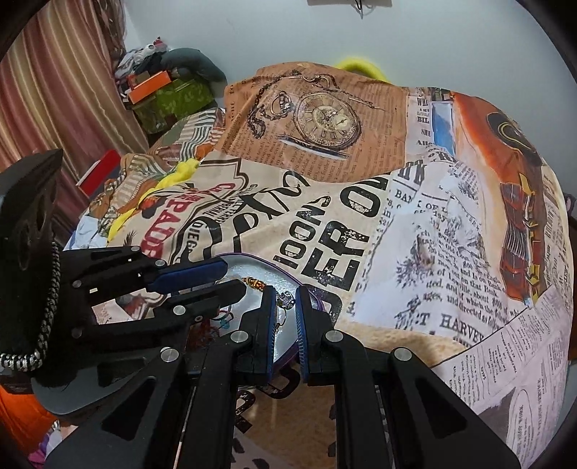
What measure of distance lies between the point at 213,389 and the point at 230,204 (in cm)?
25.2

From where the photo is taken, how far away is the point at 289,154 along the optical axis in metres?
0.354

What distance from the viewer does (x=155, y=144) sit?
3.036 feet

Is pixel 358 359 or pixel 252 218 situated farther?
pixel 252 218

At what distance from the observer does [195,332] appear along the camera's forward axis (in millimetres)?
144

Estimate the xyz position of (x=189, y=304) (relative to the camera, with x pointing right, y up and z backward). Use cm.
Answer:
(-5.2, -3.7, -11.5)

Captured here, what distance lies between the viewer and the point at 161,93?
1015mm

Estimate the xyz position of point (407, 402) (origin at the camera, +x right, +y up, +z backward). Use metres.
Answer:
(0.037, -0.048, -0.044)

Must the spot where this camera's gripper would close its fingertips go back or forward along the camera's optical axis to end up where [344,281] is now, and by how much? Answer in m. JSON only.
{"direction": "forward", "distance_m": 0.038}

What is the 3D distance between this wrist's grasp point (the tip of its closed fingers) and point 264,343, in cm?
5.3

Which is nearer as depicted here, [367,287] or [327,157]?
[367,287]

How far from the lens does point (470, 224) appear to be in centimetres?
17.3

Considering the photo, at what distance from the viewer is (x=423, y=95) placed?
1.289ft

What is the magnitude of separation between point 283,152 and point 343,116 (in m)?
0.145

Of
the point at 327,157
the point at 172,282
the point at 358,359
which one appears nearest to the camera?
the point at 358,359

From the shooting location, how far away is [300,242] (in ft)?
0.640

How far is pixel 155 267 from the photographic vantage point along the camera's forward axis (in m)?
0.129

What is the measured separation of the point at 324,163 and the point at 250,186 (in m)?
0.130

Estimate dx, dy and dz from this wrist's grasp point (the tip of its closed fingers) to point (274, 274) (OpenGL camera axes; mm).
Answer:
(-6, 11, -28)

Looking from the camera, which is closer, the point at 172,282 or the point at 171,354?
the point at 171,354

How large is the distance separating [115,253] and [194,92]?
155.3 cm

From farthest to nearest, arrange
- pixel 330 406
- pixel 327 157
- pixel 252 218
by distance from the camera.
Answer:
pixel 327 157, pixel 252 218, pixel 330 406

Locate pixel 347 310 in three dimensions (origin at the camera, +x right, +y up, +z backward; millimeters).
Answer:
(49, -54, -155)

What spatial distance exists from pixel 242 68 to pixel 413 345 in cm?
157.4

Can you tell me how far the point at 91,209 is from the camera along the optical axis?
0.631 meters

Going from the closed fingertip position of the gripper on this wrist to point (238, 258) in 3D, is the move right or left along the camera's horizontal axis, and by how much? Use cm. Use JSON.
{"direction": "left", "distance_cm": 3.4}

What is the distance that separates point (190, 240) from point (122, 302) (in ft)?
0.374
